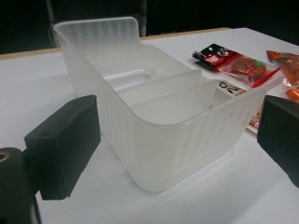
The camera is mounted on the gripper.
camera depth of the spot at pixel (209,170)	205 millimeters
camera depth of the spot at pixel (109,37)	304 millimeters
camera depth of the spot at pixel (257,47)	528 millimeters
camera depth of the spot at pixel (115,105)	147 millimeters
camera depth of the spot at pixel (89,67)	173 millimeters
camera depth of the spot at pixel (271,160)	218 millimeters
